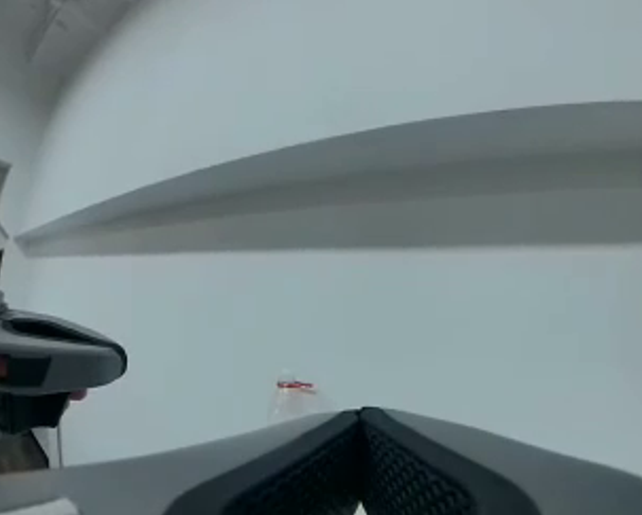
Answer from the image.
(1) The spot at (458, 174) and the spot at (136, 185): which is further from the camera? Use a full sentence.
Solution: Of the spot at (458, 174) and the spot at (136, 185), the one farther from the camera is the spot at (136, 185).
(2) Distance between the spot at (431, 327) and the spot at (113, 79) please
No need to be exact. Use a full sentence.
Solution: Between the spot at (431, 327) and the spot at (113, 79), the distance is 1756 millimeters.
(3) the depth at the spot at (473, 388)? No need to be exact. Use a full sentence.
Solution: The camera is separated from the spot at (473, 388) by 450 millimeters.
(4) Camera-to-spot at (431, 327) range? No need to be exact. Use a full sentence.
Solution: The range from the camera to the spot at (431, 327) is 508 millimeters.
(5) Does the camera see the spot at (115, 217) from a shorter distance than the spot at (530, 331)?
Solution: no
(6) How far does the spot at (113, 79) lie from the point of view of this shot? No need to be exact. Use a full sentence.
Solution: The depth of the spot at (113, 79) is 1333 millimeters.
